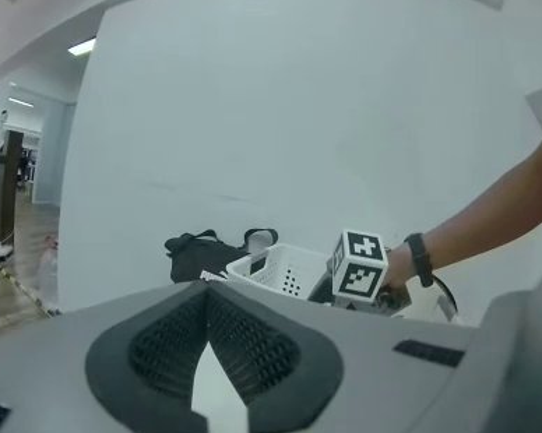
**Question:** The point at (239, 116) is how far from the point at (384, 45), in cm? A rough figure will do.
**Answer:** A straight line from the point at (384, 45) to the point at (239, 116) would be 61 centimetres long.

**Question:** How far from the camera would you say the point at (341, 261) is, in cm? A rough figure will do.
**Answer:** The point at (341, 261) lies at roughly 31 centimetres from the camera.

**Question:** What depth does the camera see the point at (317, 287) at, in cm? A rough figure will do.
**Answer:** The distance from the camera to the point at (317, 287) is 44 centimetres.

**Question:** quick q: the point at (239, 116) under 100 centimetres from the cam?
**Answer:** yes

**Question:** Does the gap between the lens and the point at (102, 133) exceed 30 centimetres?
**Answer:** yes

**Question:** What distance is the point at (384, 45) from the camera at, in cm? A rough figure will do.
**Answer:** Seen from the camera, the point at (384, 45) lies at a depth of 62 centimetres.

